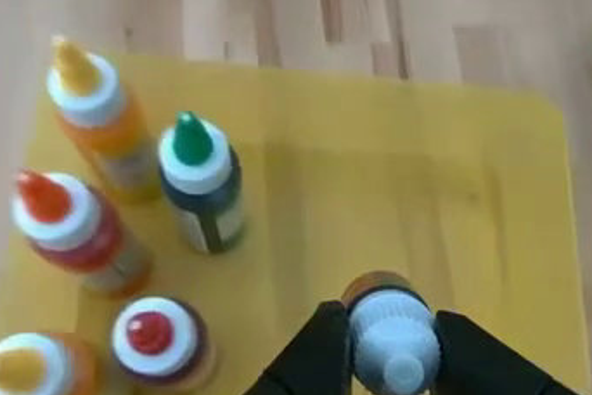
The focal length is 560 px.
Prompt: Check whether the width of the white cap at x=154, y=364 is under 1.7 inches. Answer yes or no.
Response: Yes

Prompt: Need to know the nearer one: the yellow tray or the small bottle at x=199, y=165.
Response: small bottle

Prompt: What distance separates the white cap at x=154, y=364 from the camera (inches)? Leave out the unit.
Response: 7.7

Prompt: Could you work out the distance between the yellow tray at x=407, y=174 and the white cap at x=154, y=364 (inches)? Leave out the unit.
Response: 7.7

